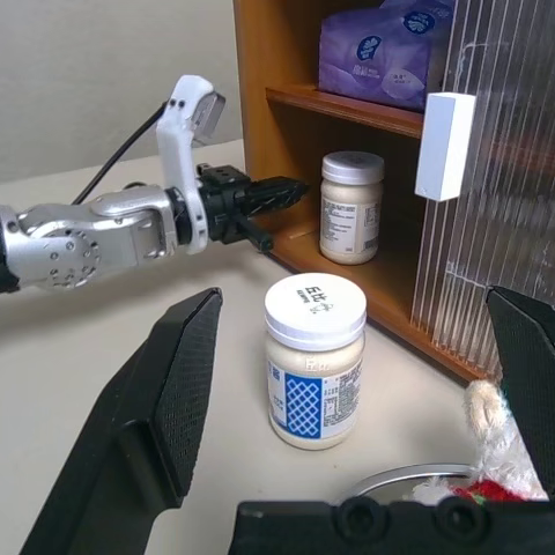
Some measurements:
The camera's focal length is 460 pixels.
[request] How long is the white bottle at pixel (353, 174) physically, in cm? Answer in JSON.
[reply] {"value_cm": 9.6}
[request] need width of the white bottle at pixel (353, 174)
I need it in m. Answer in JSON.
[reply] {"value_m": 0.049}
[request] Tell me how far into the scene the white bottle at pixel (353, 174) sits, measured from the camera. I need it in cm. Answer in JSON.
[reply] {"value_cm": 36.3}
